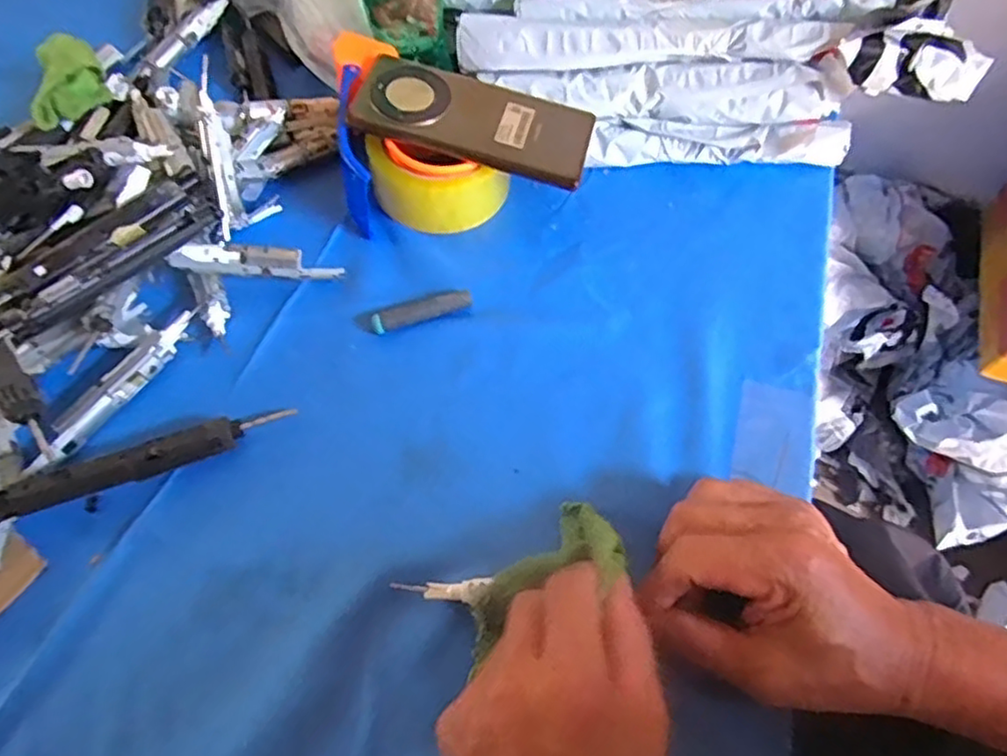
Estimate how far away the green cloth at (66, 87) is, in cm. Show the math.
Endpoints: (56, 32), (56, 127)
Actual span ≈ 7.5 cm
Span in the image = 127 - 32 = 95 px
Focal length ≈ 670 px
Distance from the camera = focal length * actual span / span in the image = 670 * 7.5 / 95 = 52.9 cm
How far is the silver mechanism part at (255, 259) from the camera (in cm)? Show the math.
Endpoints: (166, 258), (344, 269)
Actual span ≈ 12.2 cm
Span in the image = sqrt((344 - 166)^2 + (269 - 258)^2) = 178 px
Distance from the camera = focal length * actual span / span in the image = 670 * 12.2 / 178 = 45.9 cm
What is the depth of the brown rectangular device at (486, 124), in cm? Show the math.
Endpoints: (356, 91), (586, 155)
Actual span ≈ 16.9 cm
Span in the image = sqrt((586 - 356)^2 + (155 - 91)^2) = 239 px
Distance from the camera = focal length * actual span / span in the image = 670 * 16.9 / 239 = 47.4 cm
